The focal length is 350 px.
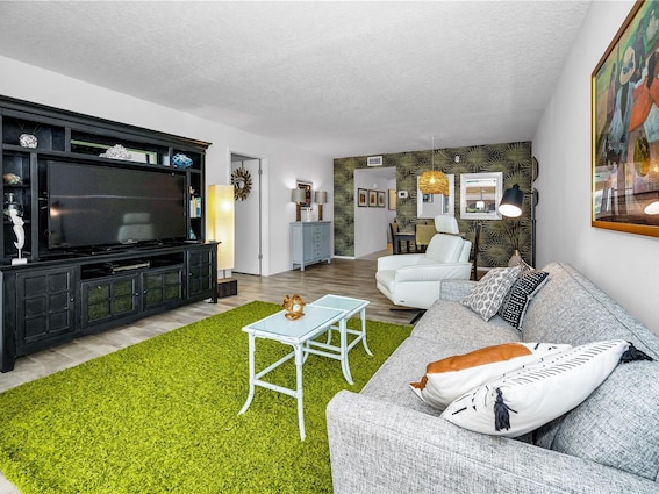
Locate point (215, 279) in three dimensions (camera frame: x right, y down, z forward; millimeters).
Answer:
(-1441, 413, 4523)

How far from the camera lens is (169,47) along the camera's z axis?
9.45 feet

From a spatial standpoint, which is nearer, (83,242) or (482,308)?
(482,308)

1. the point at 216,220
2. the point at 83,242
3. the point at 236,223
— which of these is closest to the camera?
the point at 83,242

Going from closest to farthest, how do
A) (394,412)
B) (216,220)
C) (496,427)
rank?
(496,427)
(394,412)
(216,220)

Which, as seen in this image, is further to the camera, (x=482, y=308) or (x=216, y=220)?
(x=216, y=220)

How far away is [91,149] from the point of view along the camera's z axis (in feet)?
12.0

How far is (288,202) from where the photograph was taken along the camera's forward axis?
23.2 ft

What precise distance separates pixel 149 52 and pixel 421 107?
3.04 meters

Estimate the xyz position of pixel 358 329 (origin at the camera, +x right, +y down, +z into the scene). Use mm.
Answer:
(283, 788, 3354)

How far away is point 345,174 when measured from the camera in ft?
28.0

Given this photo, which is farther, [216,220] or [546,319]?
[216,220]

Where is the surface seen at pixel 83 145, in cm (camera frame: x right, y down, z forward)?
(-245, -101, 359)

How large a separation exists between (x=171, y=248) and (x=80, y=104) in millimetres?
1684

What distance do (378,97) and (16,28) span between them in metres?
3.18

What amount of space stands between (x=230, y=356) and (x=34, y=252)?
6.08 feet

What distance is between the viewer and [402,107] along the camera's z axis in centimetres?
444

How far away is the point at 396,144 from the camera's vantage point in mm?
6869

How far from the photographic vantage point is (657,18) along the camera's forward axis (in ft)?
3.92

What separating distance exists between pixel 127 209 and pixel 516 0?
3.84 metres

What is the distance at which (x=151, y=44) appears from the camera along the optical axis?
2849mm

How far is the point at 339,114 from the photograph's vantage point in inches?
188

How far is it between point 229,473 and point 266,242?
16.9 ft
